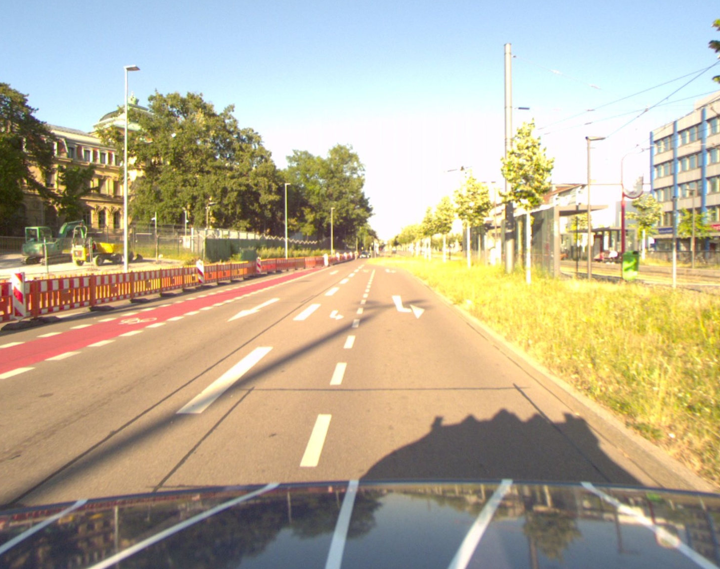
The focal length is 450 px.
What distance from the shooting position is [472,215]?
80.8 feet

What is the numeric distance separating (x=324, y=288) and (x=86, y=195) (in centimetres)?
7271

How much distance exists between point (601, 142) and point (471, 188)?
10858 mm

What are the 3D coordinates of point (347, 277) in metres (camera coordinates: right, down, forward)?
(-0.78, -0.43, 26.70)

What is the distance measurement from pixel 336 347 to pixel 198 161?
55.6 m

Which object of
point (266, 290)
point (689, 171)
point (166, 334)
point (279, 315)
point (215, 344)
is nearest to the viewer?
point (215, 344)

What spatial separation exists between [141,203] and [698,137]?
7436 cm

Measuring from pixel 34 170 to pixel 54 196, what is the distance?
14674 mm

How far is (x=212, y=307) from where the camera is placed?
47.2 feet

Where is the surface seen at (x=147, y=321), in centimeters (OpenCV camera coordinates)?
(-550, 93, 1173)

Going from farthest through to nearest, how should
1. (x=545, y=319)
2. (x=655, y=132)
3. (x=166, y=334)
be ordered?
(x=655, y=132) > (x=166, y=334) > (x=545, y=319)

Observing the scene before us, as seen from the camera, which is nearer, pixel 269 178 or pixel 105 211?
pixel 269 178

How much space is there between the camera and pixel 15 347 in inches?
347

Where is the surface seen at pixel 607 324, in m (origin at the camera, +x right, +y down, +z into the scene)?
(4.33, 0.68, 8.06)

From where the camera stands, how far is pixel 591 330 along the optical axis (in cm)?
772

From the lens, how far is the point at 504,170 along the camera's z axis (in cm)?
1495

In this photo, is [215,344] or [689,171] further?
[689,171]

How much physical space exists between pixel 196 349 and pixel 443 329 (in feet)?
15.8

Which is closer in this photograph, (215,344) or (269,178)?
(215,344)

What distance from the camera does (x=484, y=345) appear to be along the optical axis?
7748 mm

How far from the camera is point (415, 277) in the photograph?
24.0 meters

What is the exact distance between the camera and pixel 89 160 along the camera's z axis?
74.9m

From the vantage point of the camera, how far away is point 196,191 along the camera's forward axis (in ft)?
175
